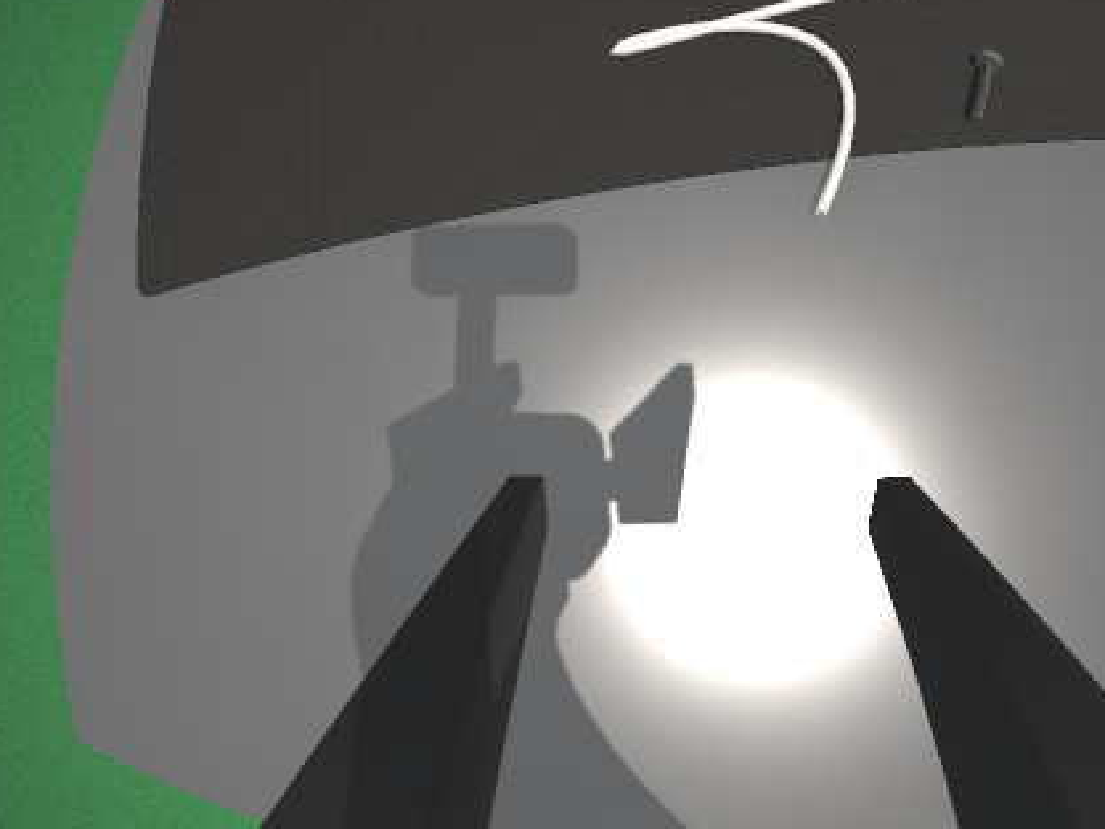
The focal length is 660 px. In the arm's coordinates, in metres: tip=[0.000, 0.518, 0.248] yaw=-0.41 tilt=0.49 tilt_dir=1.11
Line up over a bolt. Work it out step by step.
Bolt: pixel (984, 78)
Spot straight below the gripper: (674, 455)
Offset right in the picture ≈ 0.153 m
Offset up in the picture ≈ 0.179 m
Picture right, in the arm's axes = (cos(yaw), sin(yaw)) = (cos(-0.41), sin(-0.41)) = (0.917, -0.399)
Picture up, in the arm's axes = (-sin(yaw), cos(yaw)) = (0.399, 0.917)
Move = offset right × picture right + offset up × picture up = 0.153 × (0.917, -0.399) + 0.179 × (0.399, 0.917) = (0.212, 0.103) m
Goal = tip + move = (0.000, 0.518) + (0.212, 0.103) = (0.212, 0.621) m
Distance to move = √(0.212² + 0.103²) = 0.236 m
Already lined up (within 0.02 m)? 0.236 ≥ 0.02, so no
